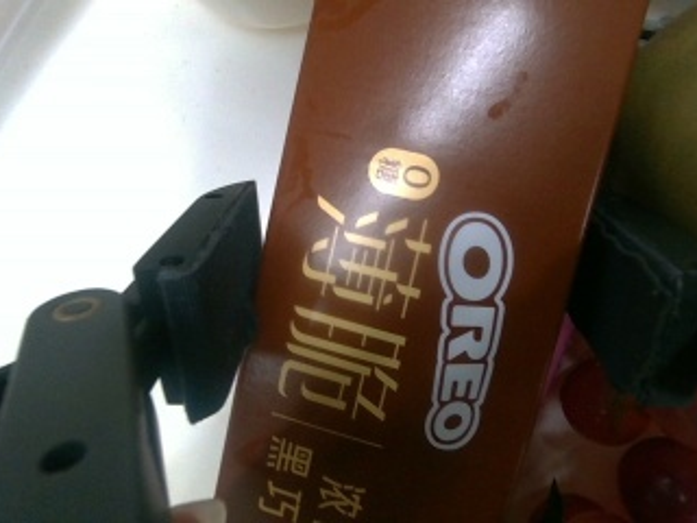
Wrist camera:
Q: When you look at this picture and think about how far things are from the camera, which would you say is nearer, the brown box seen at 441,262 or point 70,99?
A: brown box seen at 441,262
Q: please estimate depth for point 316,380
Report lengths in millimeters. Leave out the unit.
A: 94
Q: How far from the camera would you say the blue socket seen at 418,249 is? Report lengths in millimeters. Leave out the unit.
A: not found
